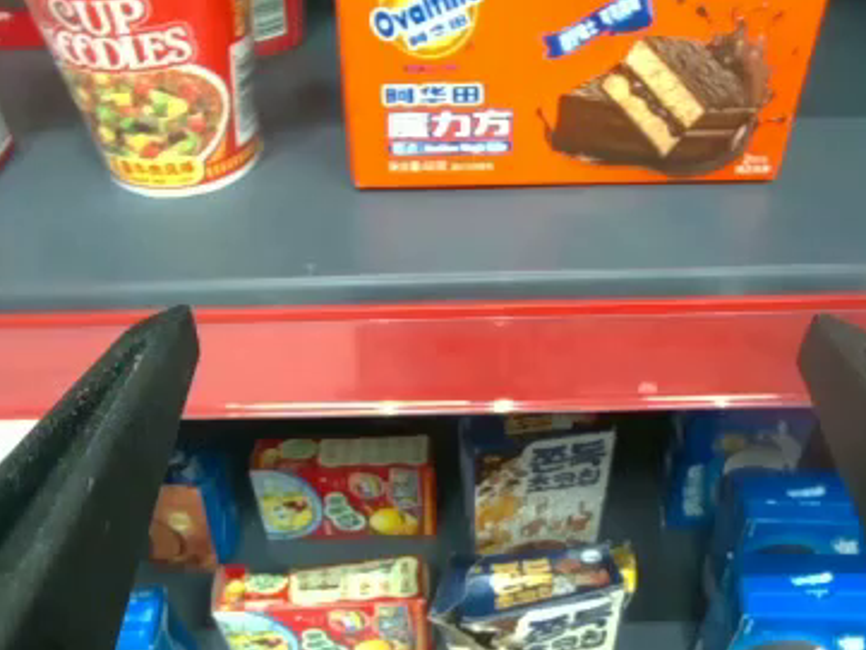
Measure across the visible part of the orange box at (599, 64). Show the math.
Actual span ≈ 17.2 cm
Edge pixels: (341, 64), (809, 64)
Span in the image = 809 − 341 = 468 px
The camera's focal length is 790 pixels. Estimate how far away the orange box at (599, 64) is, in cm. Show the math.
Distance = focal length × actual span / span in the image = 790 × 17.2 / 468 = 29.0 cm
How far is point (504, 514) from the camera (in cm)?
57.5
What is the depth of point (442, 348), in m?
0.27
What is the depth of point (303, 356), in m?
0.27
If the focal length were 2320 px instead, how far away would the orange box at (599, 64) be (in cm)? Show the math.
Distance = focal length × actual span / span in the image = 2320 × 17.2 / 468 = 85.3 cm
